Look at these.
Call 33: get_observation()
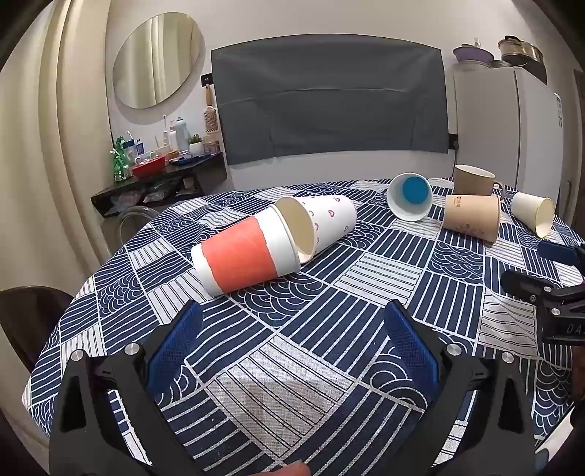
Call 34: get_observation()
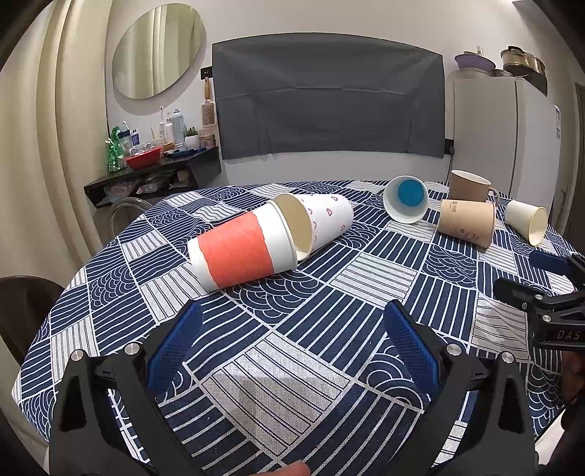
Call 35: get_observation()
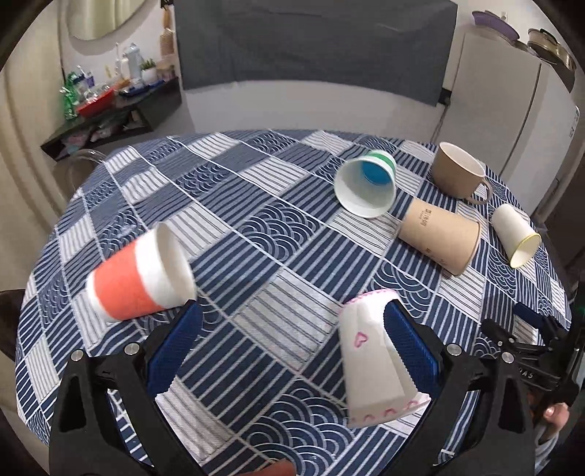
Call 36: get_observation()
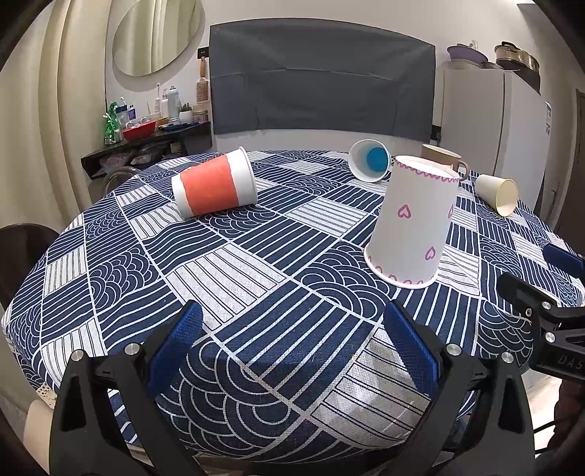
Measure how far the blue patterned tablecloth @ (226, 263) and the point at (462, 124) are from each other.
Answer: 124 centimeters.
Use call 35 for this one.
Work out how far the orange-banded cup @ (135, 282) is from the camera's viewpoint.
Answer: 14 centimeters.
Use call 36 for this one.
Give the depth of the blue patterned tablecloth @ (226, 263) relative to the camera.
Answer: 19 centimeters.
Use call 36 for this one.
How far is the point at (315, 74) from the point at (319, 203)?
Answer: 91 centimeters.
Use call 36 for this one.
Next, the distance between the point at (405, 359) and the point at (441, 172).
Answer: 12 centimeters.
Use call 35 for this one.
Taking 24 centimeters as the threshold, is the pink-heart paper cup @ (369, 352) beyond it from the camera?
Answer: No.
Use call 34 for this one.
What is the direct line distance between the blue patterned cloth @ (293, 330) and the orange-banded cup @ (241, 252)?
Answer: 8 centimeters.
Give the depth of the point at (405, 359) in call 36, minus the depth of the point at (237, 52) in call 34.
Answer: -67 centimeters.
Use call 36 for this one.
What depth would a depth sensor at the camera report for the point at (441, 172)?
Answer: 13 centimeters.
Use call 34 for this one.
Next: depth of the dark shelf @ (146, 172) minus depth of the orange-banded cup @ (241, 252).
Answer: 55 centimeters.
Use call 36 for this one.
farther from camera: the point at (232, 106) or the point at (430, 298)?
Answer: The point at (232, 106).
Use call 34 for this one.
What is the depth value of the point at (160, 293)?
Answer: 21 centimeters.
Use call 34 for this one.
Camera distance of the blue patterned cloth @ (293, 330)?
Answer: 17 centimeters.
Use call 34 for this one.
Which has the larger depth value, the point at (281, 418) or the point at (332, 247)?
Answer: The point at (332, 247).
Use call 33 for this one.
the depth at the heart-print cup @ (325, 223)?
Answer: 23 centimeters.
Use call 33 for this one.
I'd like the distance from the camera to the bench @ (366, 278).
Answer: 22 centimeters.
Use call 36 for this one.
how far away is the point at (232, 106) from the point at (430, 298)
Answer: 111 centimeters.
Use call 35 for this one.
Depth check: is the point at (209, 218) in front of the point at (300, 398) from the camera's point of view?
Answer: No.
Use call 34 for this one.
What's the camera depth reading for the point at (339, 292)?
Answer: 21 centimeters.
